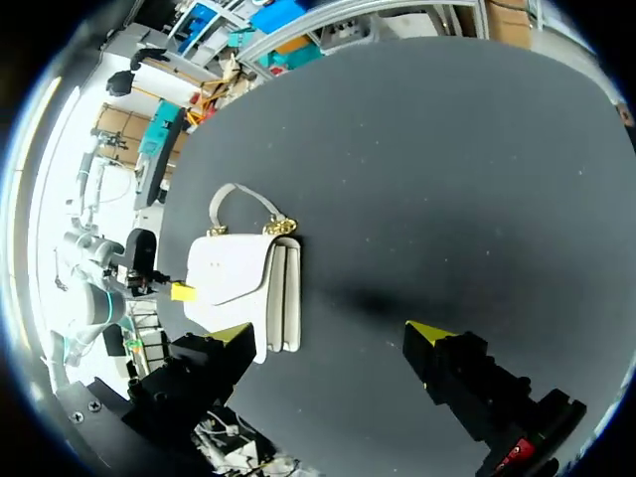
Question: Looking at this photo, what's the depth of the bag at <235, 269>? Answer in a sentence.
Answer: The depth is 0.211 m.

Question: How far is the bag at <235, 269> to the point at <335, 94>? Answer in a sentence.
Answer: It comes to 0.264 m.

Question: Can you tell if the point at <480, 236> is closer to the camera than the point at <196, 292>? Answer yes or no.
Answer: yes

Question: How much distance lies between the point at <196, 292> and the point at <480, 236>, point to point? Tell me briefly.
Answer: ~0.348 m

